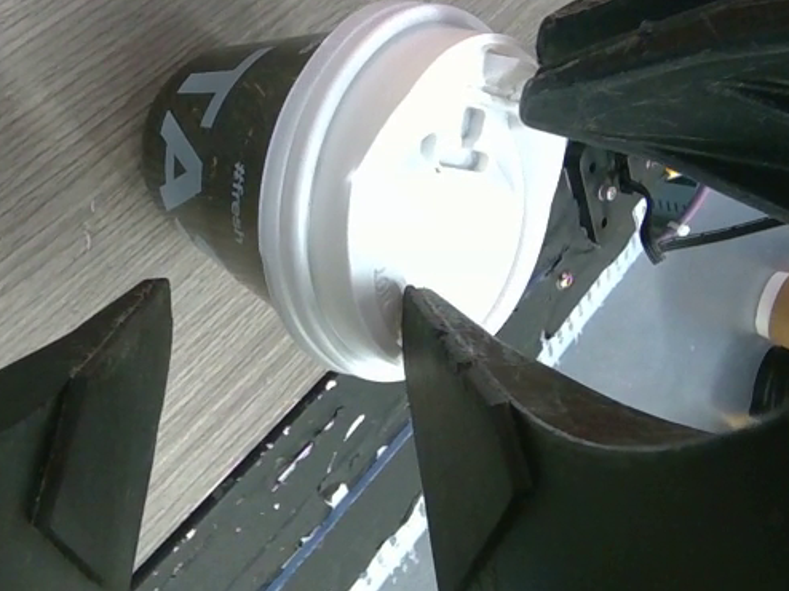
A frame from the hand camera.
Relative to the jaws, the side-to-side position of the cup at (348,170) is 1.3 centimetres right.
In the pointing direction, the distance still to close between the jaws and the cup at (348,170) is 0.8 centimetres.
